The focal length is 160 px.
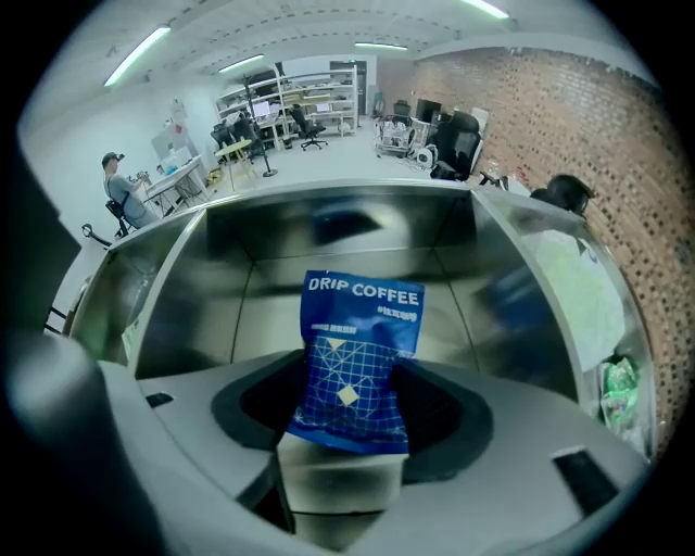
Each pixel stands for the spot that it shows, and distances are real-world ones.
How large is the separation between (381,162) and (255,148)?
115.02 inches

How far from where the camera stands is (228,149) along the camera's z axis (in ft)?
5.524

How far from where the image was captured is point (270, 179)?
2323 millimetres

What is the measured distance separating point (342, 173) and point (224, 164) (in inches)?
136.67

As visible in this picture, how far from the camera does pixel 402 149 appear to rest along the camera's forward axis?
102.11 inches

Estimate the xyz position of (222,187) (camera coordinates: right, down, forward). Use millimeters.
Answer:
(-2389, -1630, 2368)

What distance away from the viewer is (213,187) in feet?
7.969

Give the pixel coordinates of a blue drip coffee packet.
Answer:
[361,327]

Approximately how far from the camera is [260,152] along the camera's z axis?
3.037 meters

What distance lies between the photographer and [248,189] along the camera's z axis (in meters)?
2.198

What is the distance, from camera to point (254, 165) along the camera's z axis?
9.077 feet

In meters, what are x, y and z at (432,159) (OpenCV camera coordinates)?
(1.459, -2.023, 2.320)

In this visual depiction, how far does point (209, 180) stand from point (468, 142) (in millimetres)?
4313

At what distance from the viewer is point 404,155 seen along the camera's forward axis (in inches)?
106.17

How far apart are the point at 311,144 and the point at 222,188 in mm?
2269
